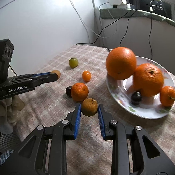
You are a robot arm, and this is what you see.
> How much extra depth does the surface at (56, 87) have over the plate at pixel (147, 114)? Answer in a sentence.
How much farther the surface at (56, 87) is than the plate at pixel (147, 114) from the camera: 12.4 cm.
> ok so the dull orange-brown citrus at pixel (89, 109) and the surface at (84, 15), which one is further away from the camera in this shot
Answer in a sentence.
Checking the dull orange-brown citrus at pixel (89, 109) against the surface at (84, 15), the farther from the camera turns out to be the surface at (84, 15).
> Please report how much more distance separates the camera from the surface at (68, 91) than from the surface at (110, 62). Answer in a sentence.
Along the viewing axis, the surface at (68, 91) lies beyond the surface at (110, 62) by 4.8 cm.
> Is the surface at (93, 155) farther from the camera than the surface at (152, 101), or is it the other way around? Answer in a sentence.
Checking the surface at (93, 155) against the surface at (152, 101), the farther from the camera turns out to be the surface at (152, 101).
